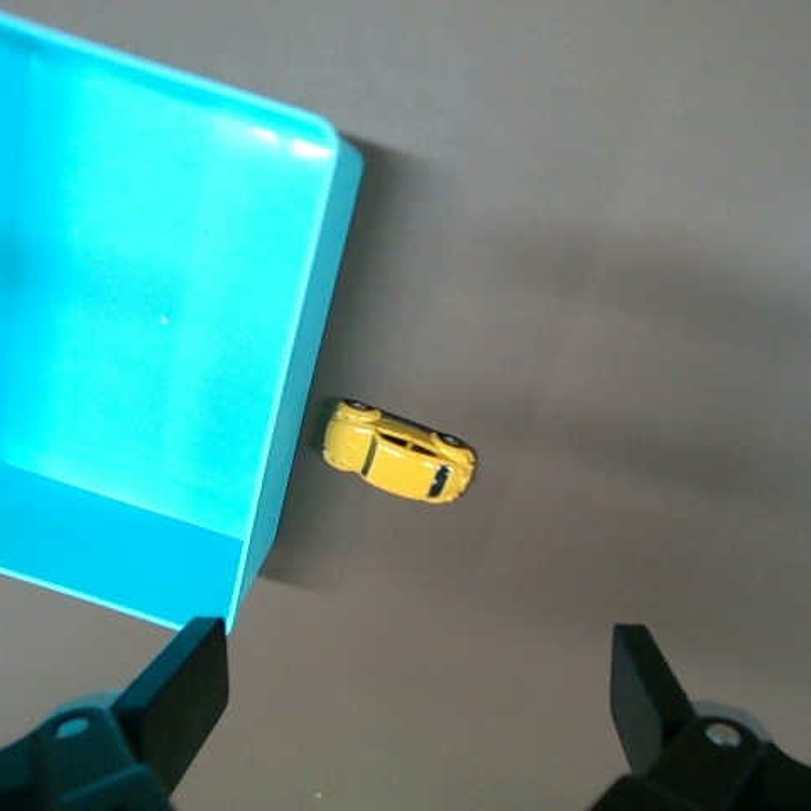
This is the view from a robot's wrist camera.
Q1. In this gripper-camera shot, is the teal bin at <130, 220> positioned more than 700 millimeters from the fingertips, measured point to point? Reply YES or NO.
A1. NO

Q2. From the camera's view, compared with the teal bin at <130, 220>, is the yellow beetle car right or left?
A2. right

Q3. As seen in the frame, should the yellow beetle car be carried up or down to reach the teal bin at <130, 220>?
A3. up

